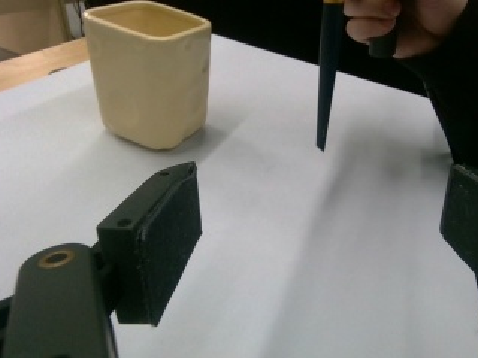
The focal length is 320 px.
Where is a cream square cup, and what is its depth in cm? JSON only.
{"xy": [148, 39], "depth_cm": 24.4}
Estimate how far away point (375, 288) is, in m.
0.24
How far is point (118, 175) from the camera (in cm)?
28.3
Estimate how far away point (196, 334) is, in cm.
19.5
